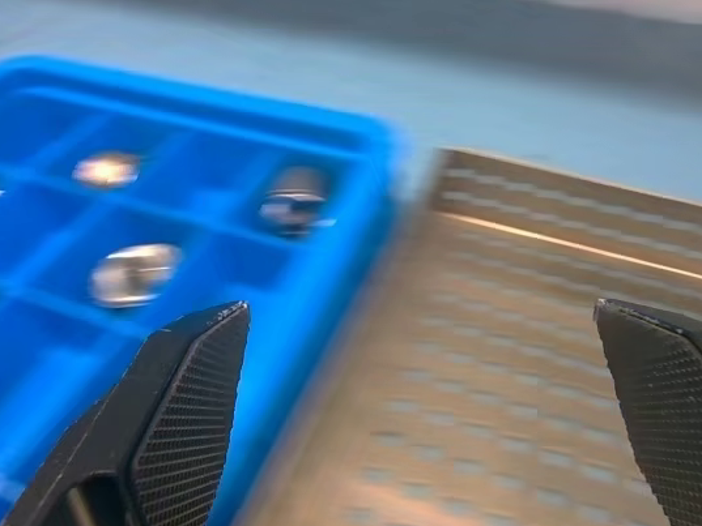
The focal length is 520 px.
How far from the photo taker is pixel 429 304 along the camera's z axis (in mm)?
254

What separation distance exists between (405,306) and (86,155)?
0.644 feet

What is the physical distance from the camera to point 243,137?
0.264 meters

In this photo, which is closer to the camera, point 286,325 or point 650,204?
point 286,325

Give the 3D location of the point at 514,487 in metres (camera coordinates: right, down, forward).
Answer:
(0.063, 0.086, 0.196)

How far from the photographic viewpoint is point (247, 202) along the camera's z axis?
0.842 feet

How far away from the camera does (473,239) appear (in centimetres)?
27.9

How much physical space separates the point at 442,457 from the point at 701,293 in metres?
0.159

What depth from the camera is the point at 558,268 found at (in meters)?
0.265

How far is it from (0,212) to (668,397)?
28.8 cm

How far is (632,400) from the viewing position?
0.089 m

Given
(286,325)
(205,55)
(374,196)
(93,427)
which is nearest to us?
(93,427)

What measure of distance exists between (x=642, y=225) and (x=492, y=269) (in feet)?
0.253

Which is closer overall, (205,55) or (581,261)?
(581,261)

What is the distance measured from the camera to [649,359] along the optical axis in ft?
0.275

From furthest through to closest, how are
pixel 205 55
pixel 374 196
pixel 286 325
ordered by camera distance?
1. pixel 205 55
2. pixel 374 196
3. pixel 286 325

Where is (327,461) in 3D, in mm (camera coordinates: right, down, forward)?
(-9, 79, 205)

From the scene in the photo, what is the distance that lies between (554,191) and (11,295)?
0.258 m

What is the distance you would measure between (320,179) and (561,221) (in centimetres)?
12.9

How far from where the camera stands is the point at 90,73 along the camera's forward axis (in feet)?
0.937

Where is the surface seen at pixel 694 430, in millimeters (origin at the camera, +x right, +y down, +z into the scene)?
(49, 24, 71)

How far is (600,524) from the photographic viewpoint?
18.3 centimetres

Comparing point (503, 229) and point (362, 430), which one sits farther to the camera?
point (503, 229)
